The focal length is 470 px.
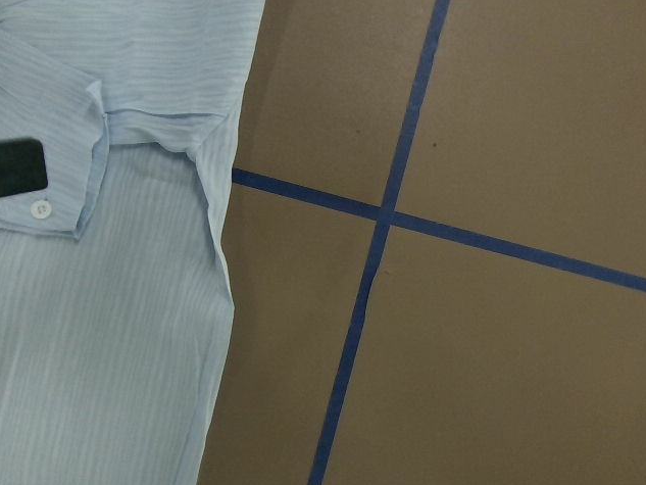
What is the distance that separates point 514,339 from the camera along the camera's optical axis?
0.335m

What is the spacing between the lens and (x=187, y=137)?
30.2cm

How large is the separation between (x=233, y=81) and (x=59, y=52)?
114mm

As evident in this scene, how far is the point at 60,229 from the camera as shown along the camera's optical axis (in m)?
0.307

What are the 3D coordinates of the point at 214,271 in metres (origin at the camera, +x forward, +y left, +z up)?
(0.315, 0.072, -0.019)

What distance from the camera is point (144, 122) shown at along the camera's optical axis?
0.996ft

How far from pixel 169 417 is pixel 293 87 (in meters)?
0.237

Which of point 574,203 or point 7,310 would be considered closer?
point 7,310

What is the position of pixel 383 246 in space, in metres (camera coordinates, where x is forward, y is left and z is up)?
(0.327, -0.042, -0.003)

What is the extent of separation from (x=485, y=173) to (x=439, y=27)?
107 mm

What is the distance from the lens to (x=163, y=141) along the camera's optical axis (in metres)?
0.303

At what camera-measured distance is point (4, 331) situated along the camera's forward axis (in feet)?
1.002

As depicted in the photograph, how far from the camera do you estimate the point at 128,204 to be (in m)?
0.311

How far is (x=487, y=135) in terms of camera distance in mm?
333

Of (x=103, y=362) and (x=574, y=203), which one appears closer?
(x=103, y=362)

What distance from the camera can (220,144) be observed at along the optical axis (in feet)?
1.007

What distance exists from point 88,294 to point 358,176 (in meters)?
0.196

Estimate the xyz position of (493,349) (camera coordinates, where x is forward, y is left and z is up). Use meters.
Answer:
(0.334, -0.121, -0.076)

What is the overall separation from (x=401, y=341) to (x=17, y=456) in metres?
0.264

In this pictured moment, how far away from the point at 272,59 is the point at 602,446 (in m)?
0.362
